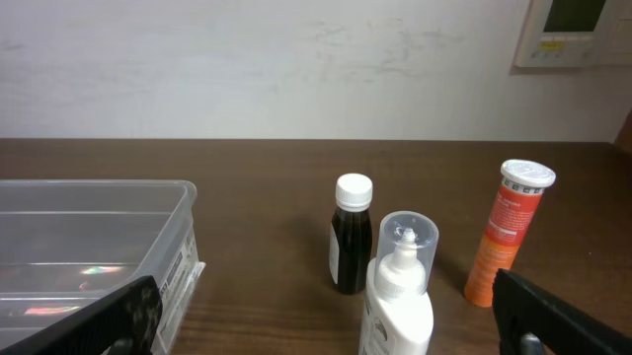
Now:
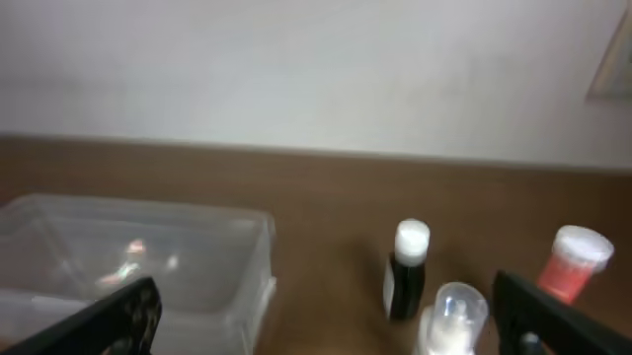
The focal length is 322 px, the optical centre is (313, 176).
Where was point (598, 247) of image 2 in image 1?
[543, 173]
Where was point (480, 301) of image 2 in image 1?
[430, 226]
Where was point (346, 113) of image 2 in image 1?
[284, 97]
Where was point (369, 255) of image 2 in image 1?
[314, 232]
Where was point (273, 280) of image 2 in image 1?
[201, 265]
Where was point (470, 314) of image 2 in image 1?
[421, 241]
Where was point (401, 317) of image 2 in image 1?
[351, 288]
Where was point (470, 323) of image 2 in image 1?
[422, 248]
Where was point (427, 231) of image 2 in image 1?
[369, 183]
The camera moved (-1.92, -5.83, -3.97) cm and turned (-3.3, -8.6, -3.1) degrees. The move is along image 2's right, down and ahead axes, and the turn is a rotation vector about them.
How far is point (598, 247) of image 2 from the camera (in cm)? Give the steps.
In image 1: (543, 173)
Lens distortion: small
Corrected for the turn = (543, 173) rotated by (3.3, 8.6, 3.1) degrees = (626, 168)
Parallax in y = 168 - 247 = -79 px
Pixels from centre = 168 - 176 = -8 px
Depth = (focal length * move down - pixels from centre * move ahead) / parallax = (322 * (-5.83) - (-8) * (-3.97)) / (-79) = (-1877.26 - 31.76) / (-79) = -1909.02 / (-79) = 24.2 cm
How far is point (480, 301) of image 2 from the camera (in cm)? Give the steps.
In image 1: (430, 226)
Lens distortion: small
Corrected for the turn = (430, 226) rotated by (3.3, 8.6, 3.1) degrees = (484, 218)
Parallax in y = 218 - 301 = -83 px
Pixels from centre = 218 - 176 = 42 px
Depth = (focal length * move down - pixels from centre * move ahead) / parallax = (322 * (-5.83) - 42 * (-3.97)) / (-83) = (-1877.26 - (-166.74)) / (-83) = -1710.52 / (-83) = 20.6 cm
